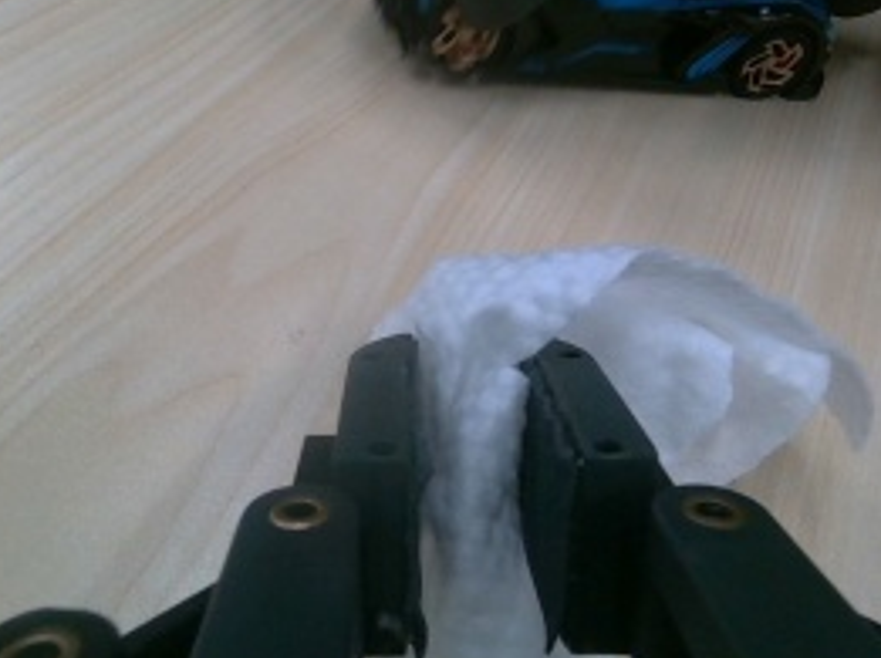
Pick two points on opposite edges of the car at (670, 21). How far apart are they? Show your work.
Physical span ≈ 12.4 cm
Opposite edges: (386, 21), (832, 21)
Span in pixels = 832 - 386 = 446 px
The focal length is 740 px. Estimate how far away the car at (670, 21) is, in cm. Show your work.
Depth = focal length · physical span / span in pixels = 740 · 12.4 / 446 = 20.6 cm
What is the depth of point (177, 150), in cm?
17.7
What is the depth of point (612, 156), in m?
0.194
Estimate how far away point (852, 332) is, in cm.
16.6
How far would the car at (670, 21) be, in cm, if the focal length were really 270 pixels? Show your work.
Depth = focal length · physical span / span in pixels = 270 · 12.4 / 446 = 7.5 cm
